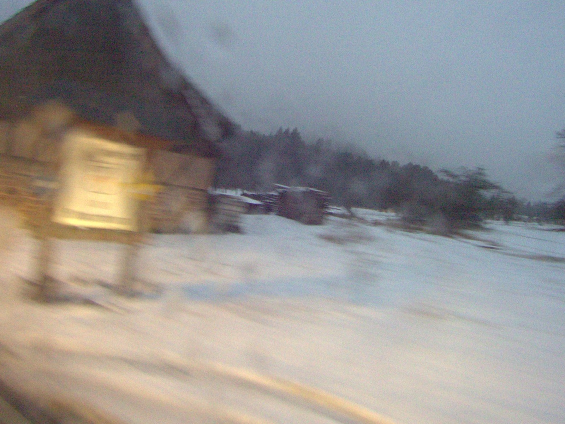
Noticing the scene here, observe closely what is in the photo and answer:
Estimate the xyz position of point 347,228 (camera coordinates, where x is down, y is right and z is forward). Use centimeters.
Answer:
(77, 319, 1724)

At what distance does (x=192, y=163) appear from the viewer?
40.1 feet

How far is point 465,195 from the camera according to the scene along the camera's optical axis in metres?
35.2

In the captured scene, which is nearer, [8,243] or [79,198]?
[79,198]

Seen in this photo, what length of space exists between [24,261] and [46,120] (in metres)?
3.51

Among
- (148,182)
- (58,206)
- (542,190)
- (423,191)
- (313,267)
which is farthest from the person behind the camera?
(542,190)

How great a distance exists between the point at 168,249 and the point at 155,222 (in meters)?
3.75

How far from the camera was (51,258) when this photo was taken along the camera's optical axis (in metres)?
4.52

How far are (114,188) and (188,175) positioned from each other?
23.9 feet

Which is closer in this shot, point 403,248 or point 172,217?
point 403,248

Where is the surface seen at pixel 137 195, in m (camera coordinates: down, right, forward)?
(-0.23, -2.17, 5.15)

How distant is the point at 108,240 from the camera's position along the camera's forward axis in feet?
16.4

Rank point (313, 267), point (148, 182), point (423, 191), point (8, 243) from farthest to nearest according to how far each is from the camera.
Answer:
point (423, 191) → point (8, 243) → point (313, 267) → point (148, 182)

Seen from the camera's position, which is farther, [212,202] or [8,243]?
[212,202]

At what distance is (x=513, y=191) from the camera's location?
34.3m

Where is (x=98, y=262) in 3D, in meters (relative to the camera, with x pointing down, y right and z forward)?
(0.98, -3.71, 6.90)

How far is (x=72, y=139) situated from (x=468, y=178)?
119 feet

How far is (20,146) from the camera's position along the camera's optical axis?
34.6 feet

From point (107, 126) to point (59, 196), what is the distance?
1.12 m

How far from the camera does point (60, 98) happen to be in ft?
14.3

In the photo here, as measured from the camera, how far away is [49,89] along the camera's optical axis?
4.28m

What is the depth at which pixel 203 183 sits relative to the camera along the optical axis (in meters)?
12.4

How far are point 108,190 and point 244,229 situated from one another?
11328mm
